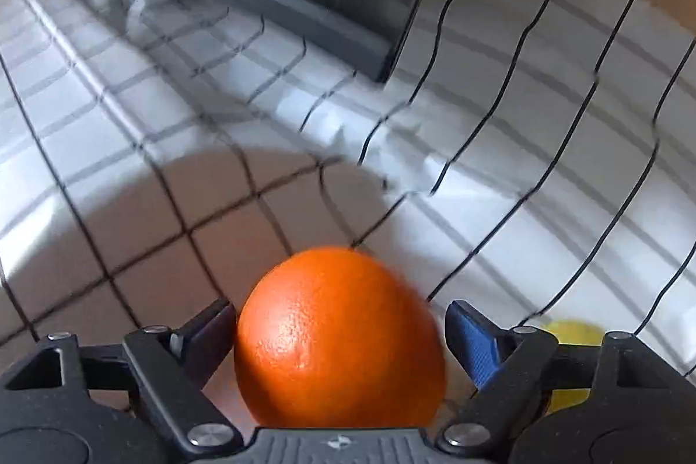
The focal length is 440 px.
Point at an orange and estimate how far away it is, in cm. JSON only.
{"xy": [339, 336], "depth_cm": 9.8}
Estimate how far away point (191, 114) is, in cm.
19.5
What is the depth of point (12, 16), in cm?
24.4
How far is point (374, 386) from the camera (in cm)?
9.4
